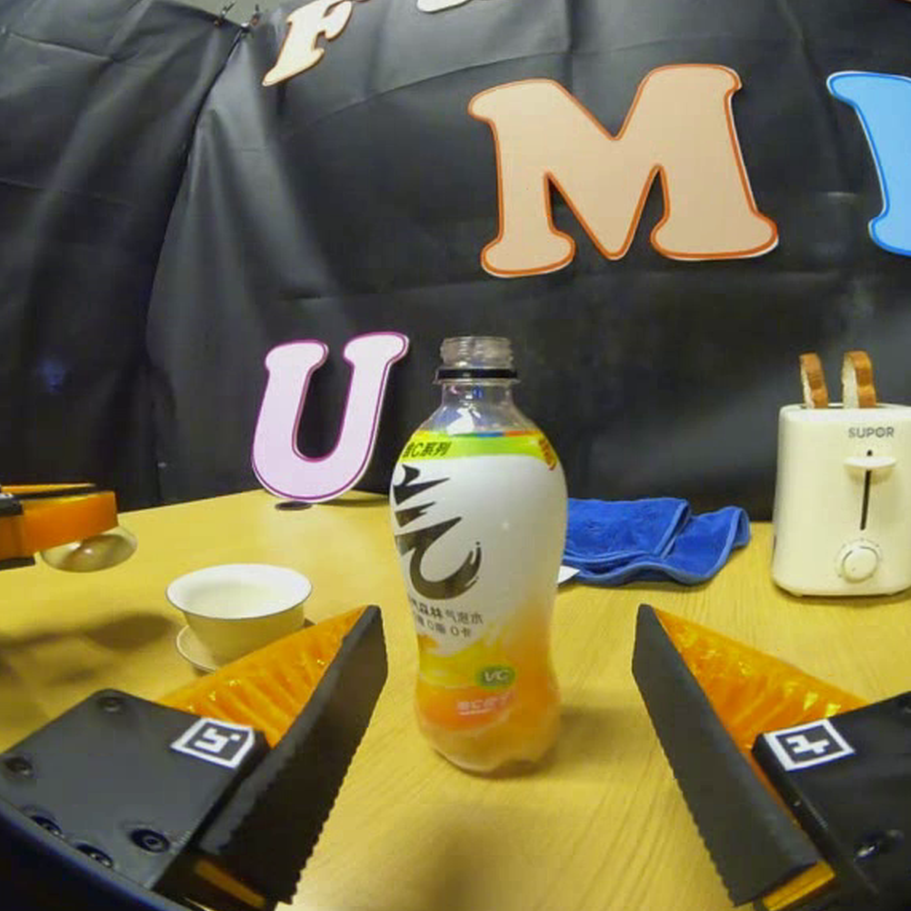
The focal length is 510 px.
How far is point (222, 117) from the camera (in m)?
0.957
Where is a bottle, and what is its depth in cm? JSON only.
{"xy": [479, 559], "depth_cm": 15.8}
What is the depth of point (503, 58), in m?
0.651
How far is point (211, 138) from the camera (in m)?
0.972
